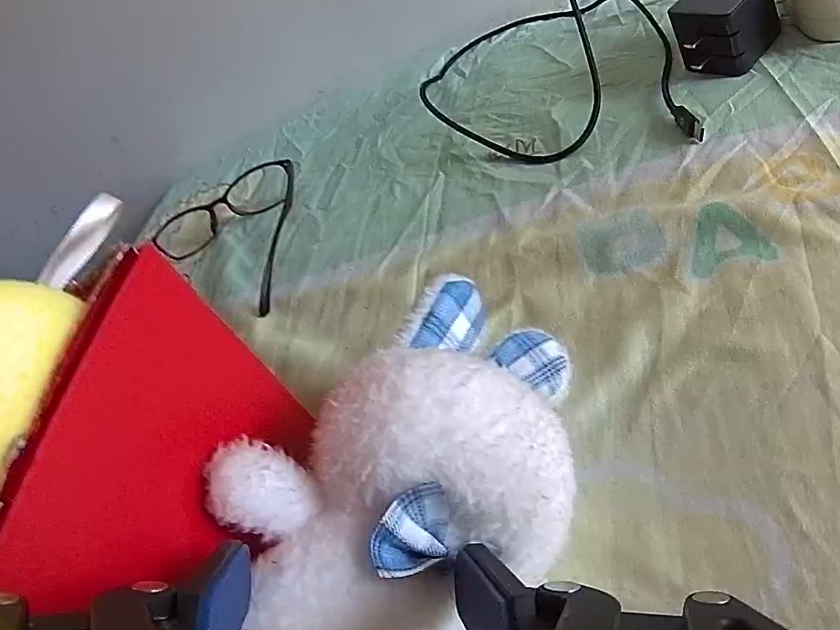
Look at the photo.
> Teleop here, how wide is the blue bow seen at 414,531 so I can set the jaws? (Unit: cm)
2.1 cm
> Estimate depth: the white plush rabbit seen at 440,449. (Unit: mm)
160 mm
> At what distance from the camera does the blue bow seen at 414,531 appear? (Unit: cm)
15.8 cm
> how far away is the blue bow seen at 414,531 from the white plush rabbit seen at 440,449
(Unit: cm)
2.0 cm
